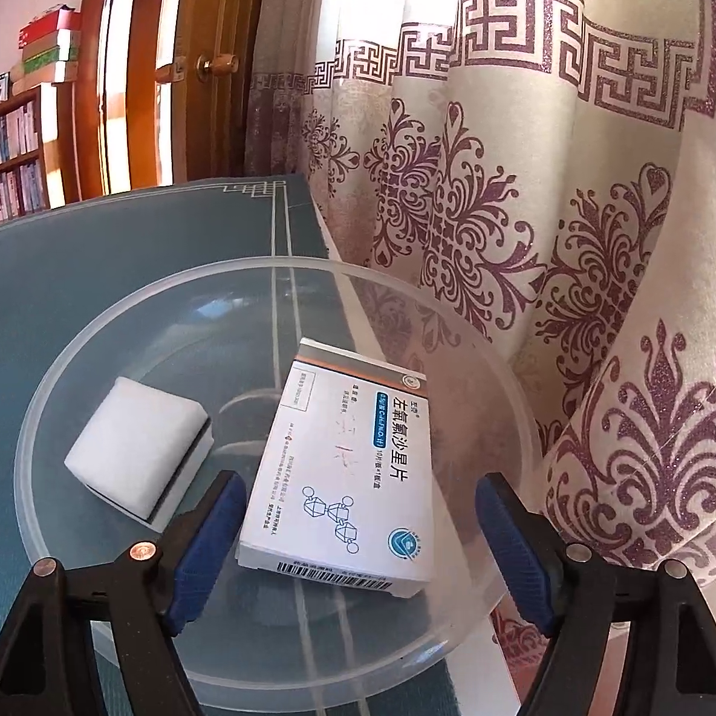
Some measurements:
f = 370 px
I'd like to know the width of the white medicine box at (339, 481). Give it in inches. 2.5 in
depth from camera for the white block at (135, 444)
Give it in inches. 4.8 in
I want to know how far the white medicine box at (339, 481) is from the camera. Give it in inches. 4.8 in
